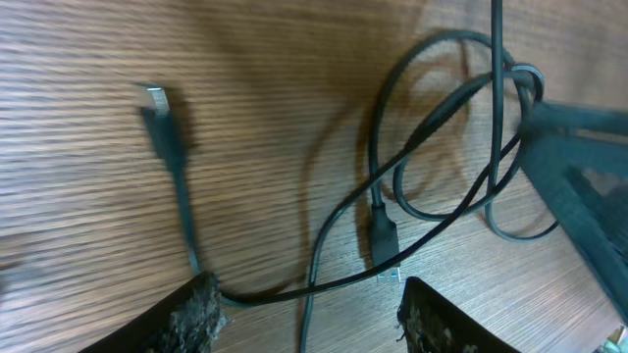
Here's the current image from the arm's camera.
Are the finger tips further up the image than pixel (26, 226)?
No.
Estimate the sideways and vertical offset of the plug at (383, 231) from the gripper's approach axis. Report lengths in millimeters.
It's 35 millimeters to the right and 22 millimeters down in the gripper's frame.
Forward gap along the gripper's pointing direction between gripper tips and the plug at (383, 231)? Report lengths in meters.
0.060 meters along the approach axis.
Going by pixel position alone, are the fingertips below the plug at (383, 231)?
Yes.
